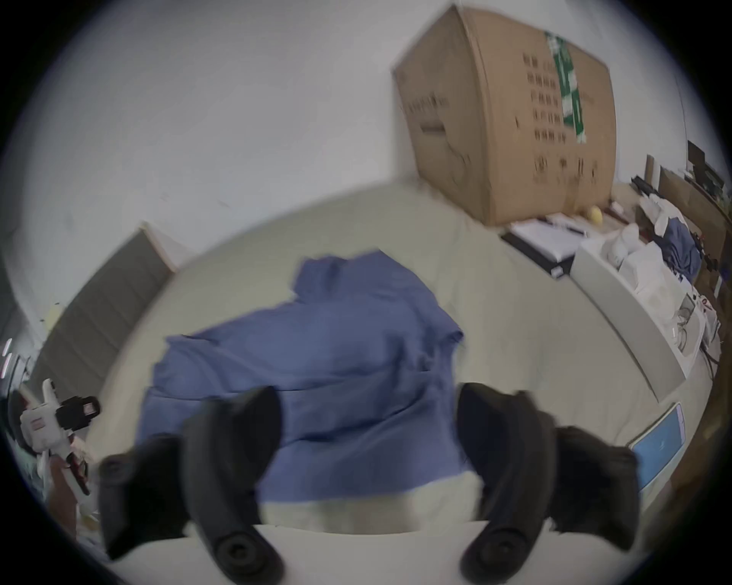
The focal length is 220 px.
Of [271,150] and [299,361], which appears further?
[271,150]

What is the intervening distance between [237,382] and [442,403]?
25.7 centimetres

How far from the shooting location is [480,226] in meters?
0.445

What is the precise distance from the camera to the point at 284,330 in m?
0.336

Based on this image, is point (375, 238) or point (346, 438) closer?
point (346, 438)

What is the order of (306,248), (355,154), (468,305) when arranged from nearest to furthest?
(468,305) < (306,248) < (355,154)

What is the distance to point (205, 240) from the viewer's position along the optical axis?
3.218ft

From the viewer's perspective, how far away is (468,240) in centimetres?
41.2

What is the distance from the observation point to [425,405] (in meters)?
0.196

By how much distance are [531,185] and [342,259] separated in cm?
46.8

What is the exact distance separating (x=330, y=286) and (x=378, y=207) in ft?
1.289

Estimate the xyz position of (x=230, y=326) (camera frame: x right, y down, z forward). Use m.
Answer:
(-0.275, 0.068, 0.386)

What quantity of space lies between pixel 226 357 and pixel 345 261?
287 millimetres

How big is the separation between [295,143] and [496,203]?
82.2cm

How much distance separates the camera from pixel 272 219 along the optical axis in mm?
948

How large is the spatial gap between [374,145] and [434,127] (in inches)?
14.05

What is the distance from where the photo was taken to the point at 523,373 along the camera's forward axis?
0.655ft

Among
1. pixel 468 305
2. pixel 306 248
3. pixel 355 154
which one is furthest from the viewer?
pixel 355 154

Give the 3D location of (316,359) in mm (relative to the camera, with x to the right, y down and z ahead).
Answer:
(-60, 82, 255)

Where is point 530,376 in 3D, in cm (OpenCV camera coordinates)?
(19.3, 9.8, 19.4)

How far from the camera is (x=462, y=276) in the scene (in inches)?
13.40

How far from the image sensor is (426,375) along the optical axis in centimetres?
22.6

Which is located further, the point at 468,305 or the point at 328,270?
the point at 328,270
